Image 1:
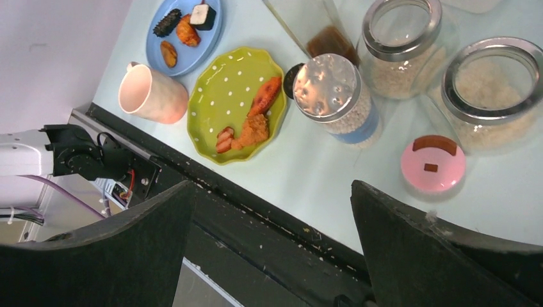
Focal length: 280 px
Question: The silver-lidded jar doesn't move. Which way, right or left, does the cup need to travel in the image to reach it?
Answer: right

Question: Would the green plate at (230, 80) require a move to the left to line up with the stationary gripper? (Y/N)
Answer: N

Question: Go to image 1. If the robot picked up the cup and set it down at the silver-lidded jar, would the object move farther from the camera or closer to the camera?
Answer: closer

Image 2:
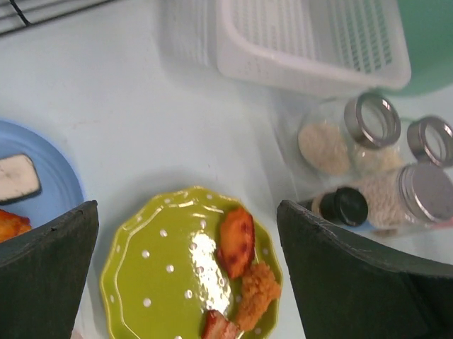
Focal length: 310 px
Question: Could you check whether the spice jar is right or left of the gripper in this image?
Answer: right

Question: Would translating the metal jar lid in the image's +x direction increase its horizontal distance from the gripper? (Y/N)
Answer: Y

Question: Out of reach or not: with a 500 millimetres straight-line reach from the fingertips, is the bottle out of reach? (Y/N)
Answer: N

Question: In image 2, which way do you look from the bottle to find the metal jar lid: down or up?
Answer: up

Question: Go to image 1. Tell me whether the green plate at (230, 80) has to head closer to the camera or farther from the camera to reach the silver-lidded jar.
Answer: closer

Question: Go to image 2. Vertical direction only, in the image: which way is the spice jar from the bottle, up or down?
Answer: up

